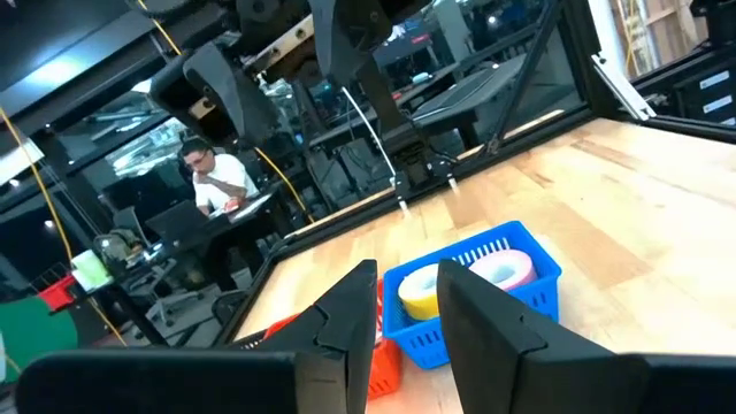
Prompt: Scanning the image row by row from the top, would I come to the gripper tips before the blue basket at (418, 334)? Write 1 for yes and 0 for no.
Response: 1.

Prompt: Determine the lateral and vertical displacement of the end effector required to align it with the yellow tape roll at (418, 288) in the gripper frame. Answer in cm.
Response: Move 3.5 centimeters right and 14.2 centimeters down.

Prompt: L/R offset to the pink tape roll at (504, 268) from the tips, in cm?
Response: 10.9 centimeters right, more or less.

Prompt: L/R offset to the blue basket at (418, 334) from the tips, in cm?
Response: 2.8 centimeters right, more or less.

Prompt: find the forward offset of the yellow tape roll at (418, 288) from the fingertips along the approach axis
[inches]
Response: Around 8.8 inches to go.

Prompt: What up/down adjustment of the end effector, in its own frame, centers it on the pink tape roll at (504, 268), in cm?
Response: The gripper should go 10.8 centimeters down.

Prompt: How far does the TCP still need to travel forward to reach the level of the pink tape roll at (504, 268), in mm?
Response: Roughly 201 millimeters ahead of the tips.

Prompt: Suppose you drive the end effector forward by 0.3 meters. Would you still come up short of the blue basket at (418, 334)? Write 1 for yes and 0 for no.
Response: 0

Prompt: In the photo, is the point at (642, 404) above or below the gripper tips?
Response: In the photo, the point at (642, 404) is below the gripper tips.

